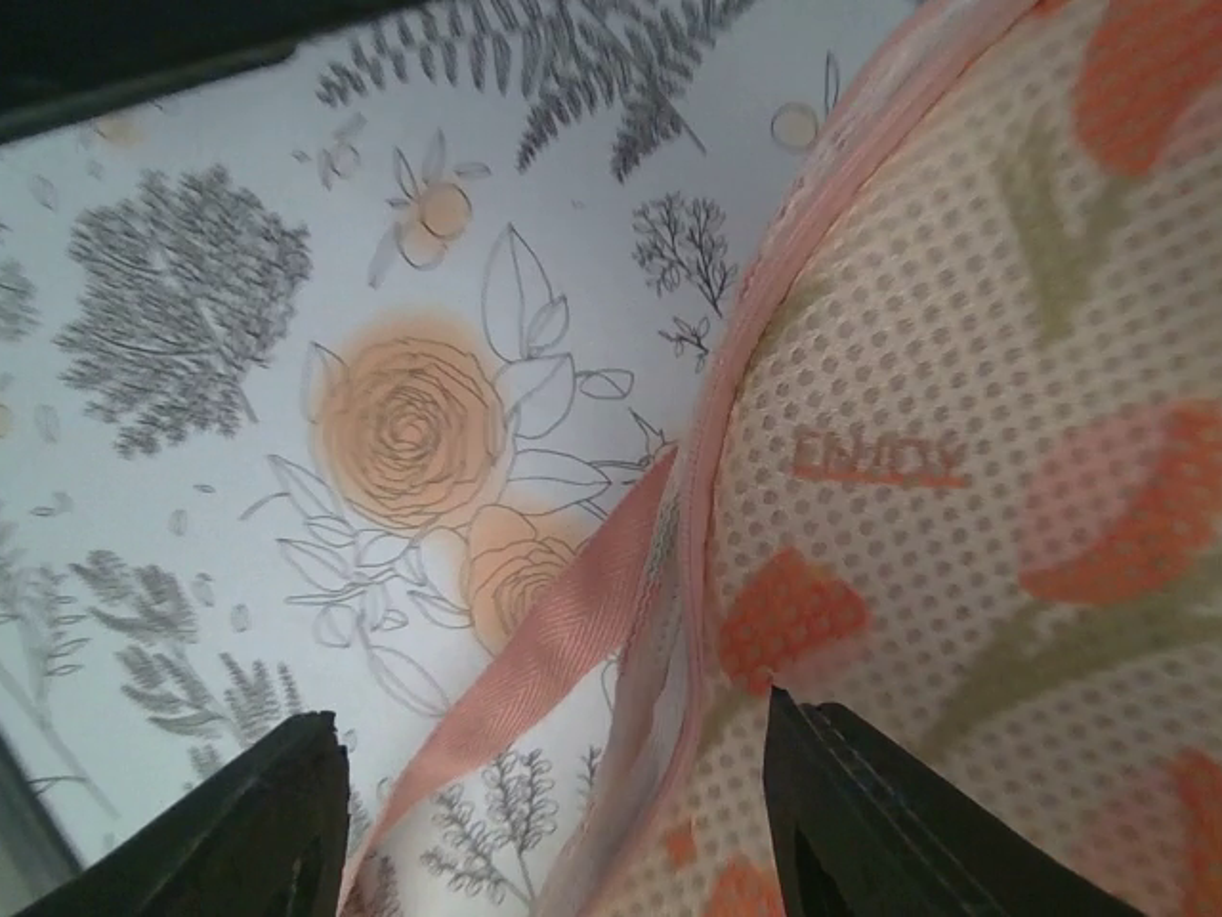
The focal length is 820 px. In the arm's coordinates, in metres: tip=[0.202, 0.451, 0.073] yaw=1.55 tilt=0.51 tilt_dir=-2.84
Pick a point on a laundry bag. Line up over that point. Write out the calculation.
Laundry bag: at (993, 524)
Spot straight below the gripper: (625, 671)
Gap right in the image ≈ 0.052 m
Gap up in the image ≈ 0.026 m
Image right, in the arm's axes = (cos(yaw), sin(yaw)) = (cos(1.55), sin(1.55)) = (0.021, 1.000)
Image up, in the arm's axes = (-sin(yaw), cos(yaw)) = (-1.000, 0.021)
Move = gap right × image right + gap up × image up = 0.052 × (0.021, 1.000) + 0.026 × (-1.000, 0.021) = (-0.025, 0.053) m
New position = tip + move = (0.202, 0.451) + (-0.025, 0.053) = (0.177, 0.504) m
Distance to move = √((-0.025)² + 0.053²) = 0.059 m
Already lined up (within 0.02 m)? 0.059 ≥ 0.02, so no
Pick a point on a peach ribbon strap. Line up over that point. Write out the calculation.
Peach ribbon strap: at (577, 625)
Spot straight below the gripper: (625, 671)
Gap right in the image ≈ -0.010 m
Gap up in the image ≈ 0.007 m
Image right, in the arm's axes = (cos(yaw), sin(yaw)) = (cos(1.55), sin(1.55)) = (0.021, 1.000)
Image up, in the arm's axes = (-sin(yaw), cos(yaw)) = (-1.000, 0.021)
Move = gap right × image right + gap up × image up = -0.010 × (0.021, 1.000) + 0.007 × (-1.000, 0.021) = (-0.007, -0.010) m
New position = tip + move = (0.202, 0.451) + (-0.007, -0.010) = (0.195, 0.441) m
Distance to move = √((-0.007)² + (-0.010)²) = 0.012 m
Already lined up (within 0.02 m)? 0.012 < 0.02, so yes
